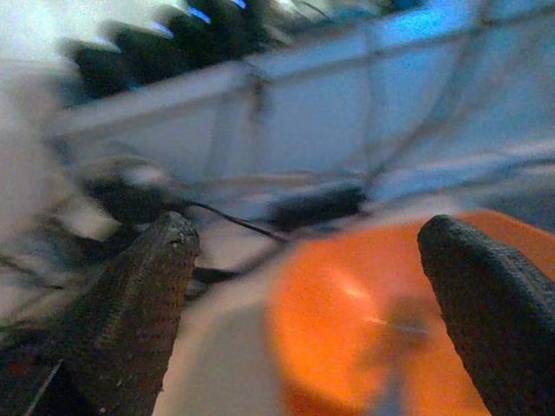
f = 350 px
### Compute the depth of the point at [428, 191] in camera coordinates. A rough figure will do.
~0.49 meters

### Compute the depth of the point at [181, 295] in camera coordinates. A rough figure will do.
~0.09 meters

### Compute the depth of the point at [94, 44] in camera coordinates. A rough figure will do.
~0.55 meters

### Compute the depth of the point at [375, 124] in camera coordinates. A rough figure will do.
~0.47 meters

